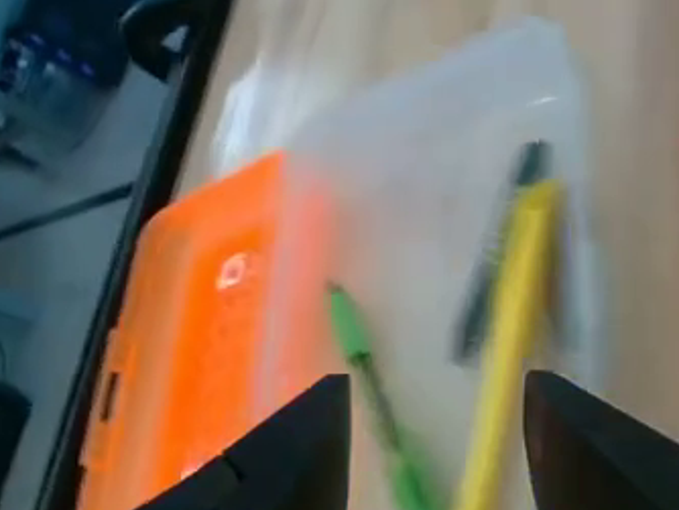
Of two statements, 'the yellow pen at (x=531, y=232) is left of the centre' and 'the yellow pen at (x=531, y=232) is right of the centre', which is true, the second or the first? -> the second
From the camera's view, which side of the yellow pen at (x=531, y=232) faces away from the green pen at (x=419, y=506), left or right, so a sideways reach there won't hit the green pen at (x=419, y=506)? -> right
